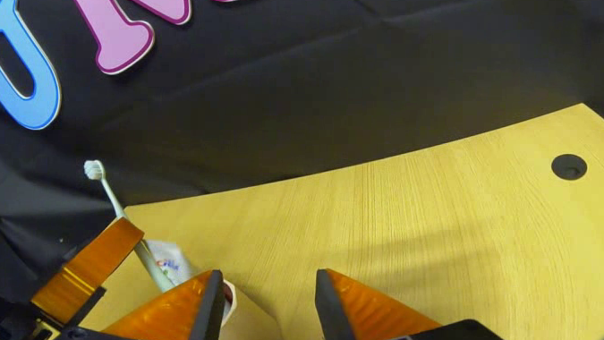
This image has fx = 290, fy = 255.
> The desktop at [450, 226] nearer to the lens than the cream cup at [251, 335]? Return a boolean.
False
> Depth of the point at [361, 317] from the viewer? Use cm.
10.0 cm
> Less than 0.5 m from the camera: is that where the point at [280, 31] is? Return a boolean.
True
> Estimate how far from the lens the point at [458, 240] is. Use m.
0.254 m
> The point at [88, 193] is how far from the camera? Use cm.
62.5 cm
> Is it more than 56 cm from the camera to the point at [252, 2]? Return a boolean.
False
